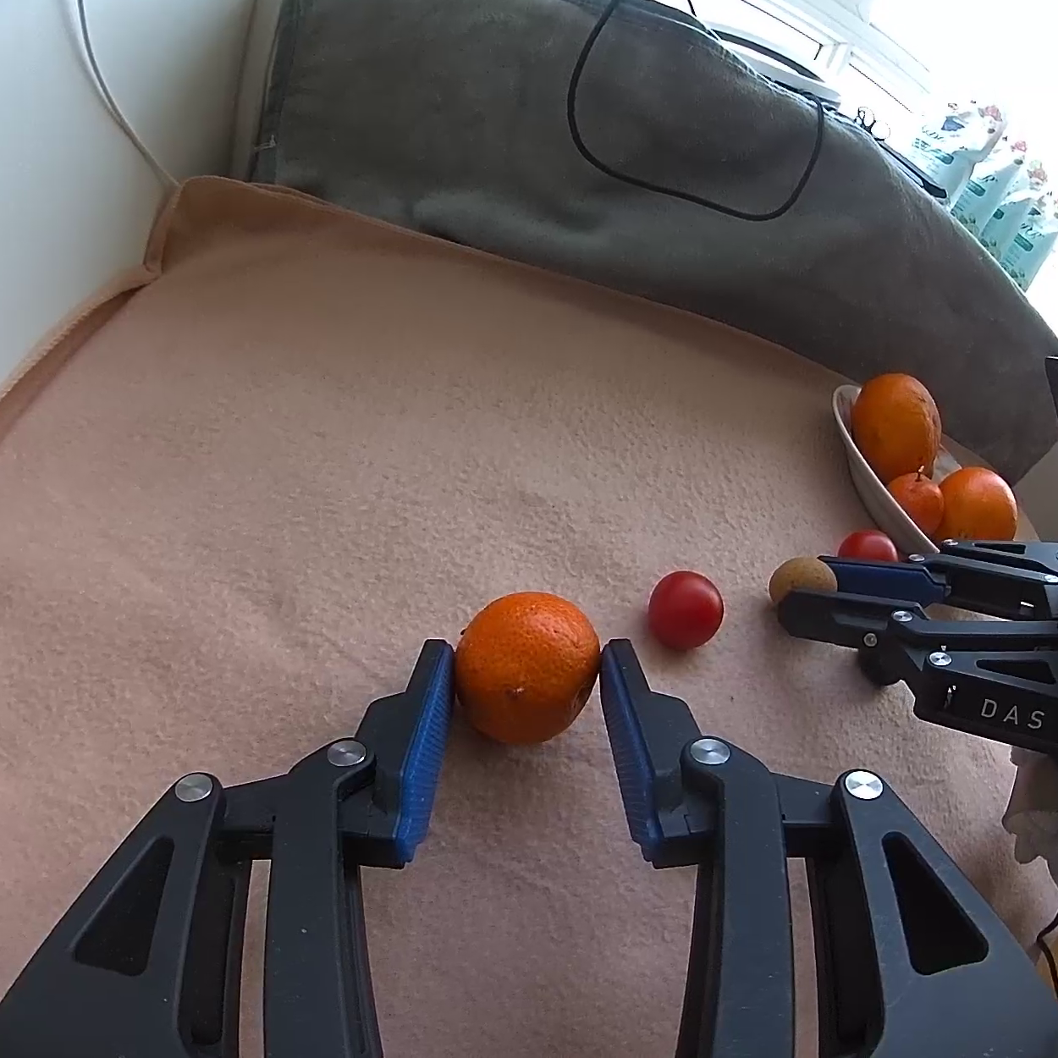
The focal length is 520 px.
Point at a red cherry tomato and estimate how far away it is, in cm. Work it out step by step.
Position in the image: (686, 601)
Edges: (685, 570), (685, 649)
Apparent span = 649 - 570 = 79 px
Real span ≈ 2.6 cm
Distance = focal length * real span / apparent span = 520 * 2.6 / 79 = 17.1 cm
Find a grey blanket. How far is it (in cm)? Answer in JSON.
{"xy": [418, 89], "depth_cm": 22.1}
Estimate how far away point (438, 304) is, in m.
0.254
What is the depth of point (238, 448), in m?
0.158
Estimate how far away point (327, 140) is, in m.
0.239
